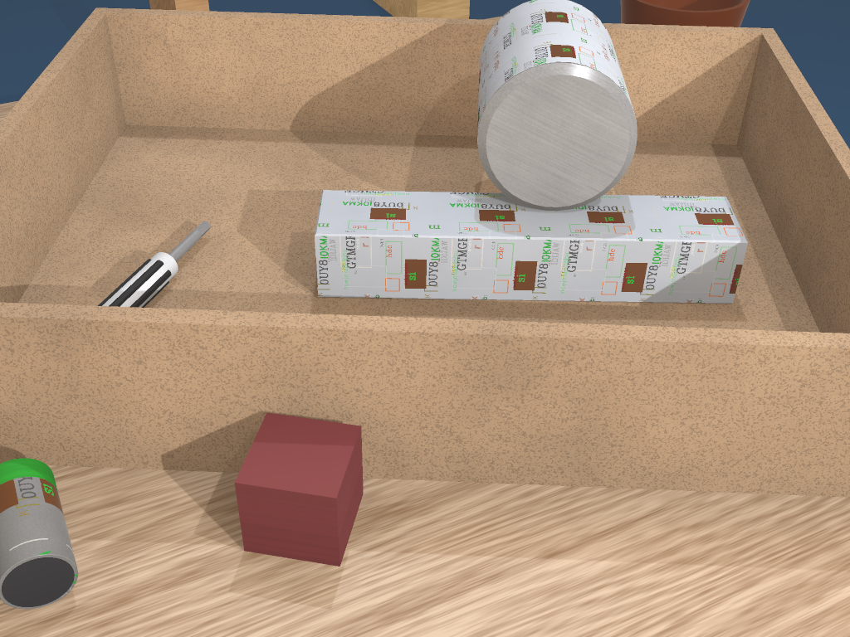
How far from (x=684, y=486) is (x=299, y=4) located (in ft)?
9.790

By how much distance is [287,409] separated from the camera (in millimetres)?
377

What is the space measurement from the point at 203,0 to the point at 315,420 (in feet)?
5.222

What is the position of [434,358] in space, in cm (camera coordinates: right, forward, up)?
(0.3, 36.0, -1.4)

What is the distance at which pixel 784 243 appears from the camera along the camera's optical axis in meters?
0.529

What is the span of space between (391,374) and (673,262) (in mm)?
177

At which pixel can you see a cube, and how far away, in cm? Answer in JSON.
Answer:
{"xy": [300, 488], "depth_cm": 34.5}

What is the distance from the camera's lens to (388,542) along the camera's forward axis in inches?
14.68

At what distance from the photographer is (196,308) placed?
0.481 meters

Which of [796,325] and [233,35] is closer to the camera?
[796,325]

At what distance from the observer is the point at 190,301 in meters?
0.485

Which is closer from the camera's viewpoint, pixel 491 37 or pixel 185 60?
pixel 491 37

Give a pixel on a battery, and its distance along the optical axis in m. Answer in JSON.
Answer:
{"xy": [32, 537], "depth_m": 0.339}

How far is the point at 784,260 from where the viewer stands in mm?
522

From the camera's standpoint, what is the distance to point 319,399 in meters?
0.374

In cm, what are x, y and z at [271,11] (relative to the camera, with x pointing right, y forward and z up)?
(-47.6, 309.3, 95.1)

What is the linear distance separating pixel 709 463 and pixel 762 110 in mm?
270

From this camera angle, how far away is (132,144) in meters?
0.611

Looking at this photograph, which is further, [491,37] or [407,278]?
[491,37]
